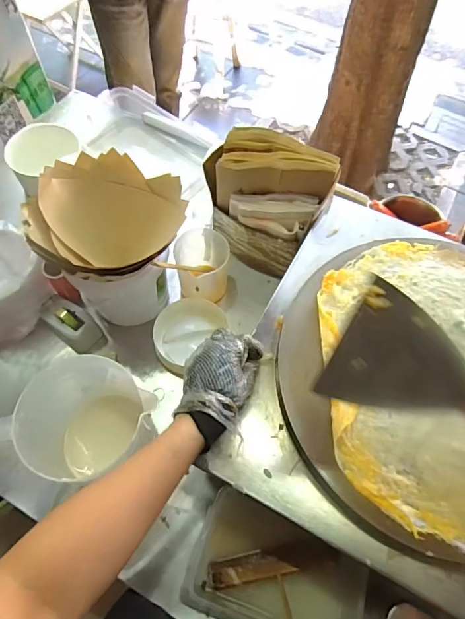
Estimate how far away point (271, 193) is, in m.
0.649
